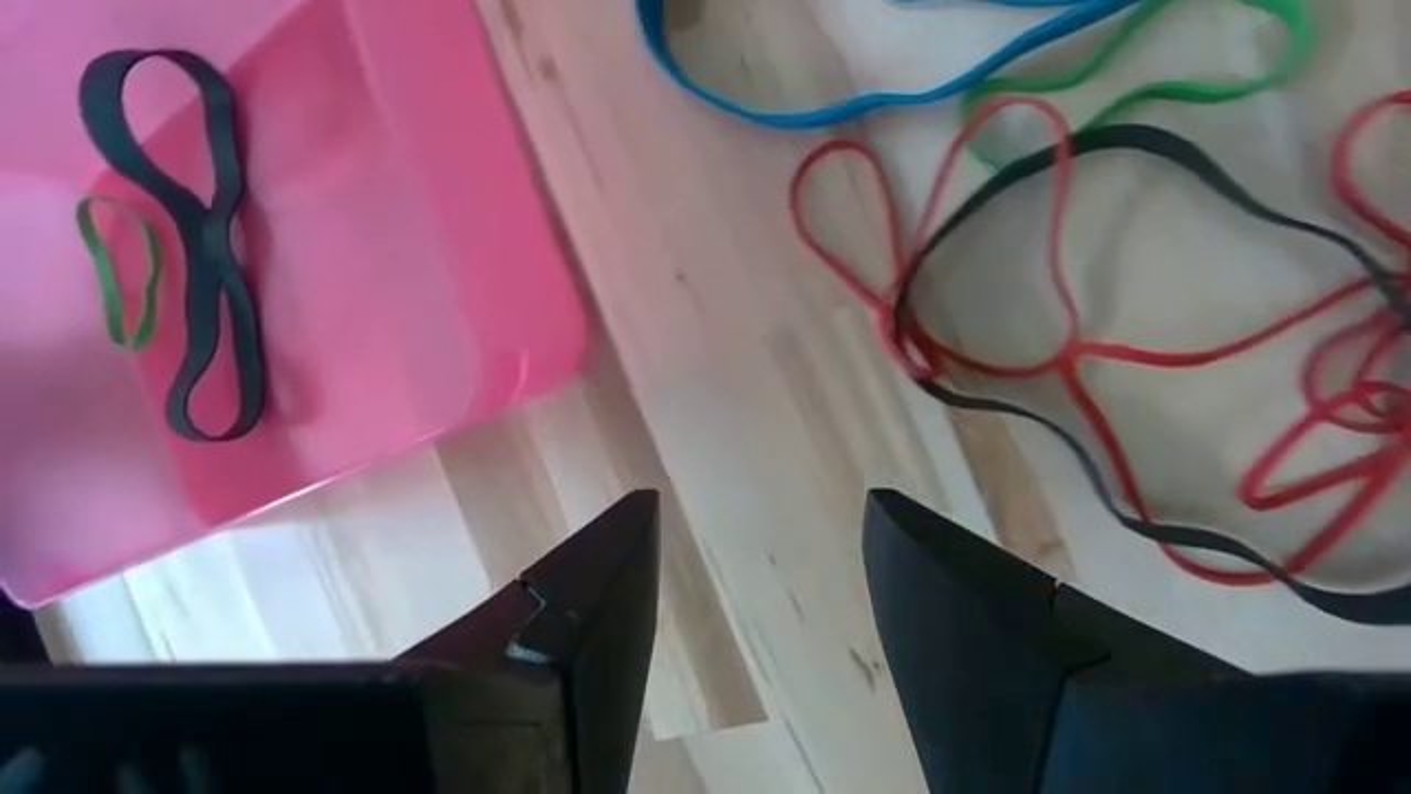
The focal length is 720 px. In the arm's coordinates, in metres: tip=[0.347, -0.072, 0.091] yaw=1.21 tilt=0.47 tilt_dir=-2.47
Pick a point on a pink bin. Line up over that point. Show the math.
Pink bin: pixel (393, 234)
Where the gripper would land: (892, 433)
Offset right in the picture ≈ -0.179 m
Offset up in the picture ≈ 0.063 m
Picture right, in the arm's axes = (cos(yaw), sin(yaw)) = (cos(1.21), sin(1.21)) = (0.353, 0.936)
Picture up, in the arm's axes = (-sin(yaw), cos(yaw)) = (-0.936, 0.353)
Move = offset right × picture right + offset up × picture up = -0.179 × (0.353, 0.936) + 0.063 × (-0.936, 0.353) = (-0.122, -0.145) m
New position = tip + move = (0.347, -0.072) + (-0.122, -0.145) = (0.225, -0.217) m
Length of the move = √((-0.122)² + (-0.145)²) = 0.189 m
Lined up to begin with (within 0.02 m)? 0.189 ≥ 0.02, so no
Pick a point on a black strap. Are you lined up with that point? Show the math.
Black strap: pixel (203, 221)
Where the gripper would land: (892, 433)
Offset right in the picture ≈ -0.270 m
Offset up in the picture ≈ 0.072 m
Picture right, in the arm's axes = (cos(yaw), sin(yaw)) = (cos(1.21), sin(1.21)) = (0.353, 0.936)
Picture up, in the arm's axes = (-sin(yaw), cos(yaw)) = (-0.936, 0.353)
Move = offset right × picture right + offset up × picture up = -0.270 × (0.353, 0.936) + 0.072 × (-0.936, 0.353) = (-0.163, -0.227) m
New position = tip + move = (0.347, -0.072) + (-0.163, -0.227) = (0.184, -0.299) m
Length of the move = √((-0.163)² + (-0.227)²) = 0.279 m
Lined up (within 0.02 m)? 0.279 ≥ 0.02, so no
